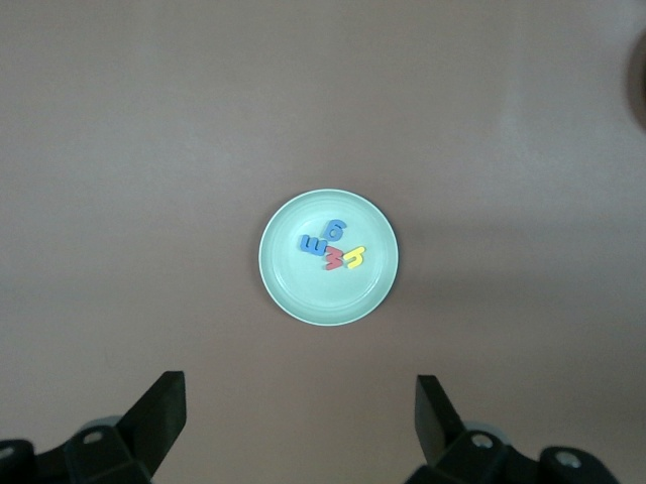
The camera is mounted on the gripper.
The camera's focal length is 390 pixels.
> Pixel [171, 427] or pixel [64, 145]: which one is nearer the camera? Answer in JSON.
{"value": "pixel [171, 427]"}
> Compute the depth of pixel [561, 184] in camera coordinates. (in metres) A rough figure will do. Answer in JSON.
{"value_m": 0.58}
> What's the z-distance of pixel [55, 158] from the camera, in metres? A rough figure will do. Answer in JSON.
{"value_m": 0.56}
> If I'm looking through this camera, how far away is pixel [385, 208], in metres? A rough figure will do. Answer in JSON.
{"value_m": 0.58}
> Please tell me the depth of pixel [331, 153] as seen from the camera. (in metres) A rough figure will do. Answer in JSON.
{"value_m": 0.57}
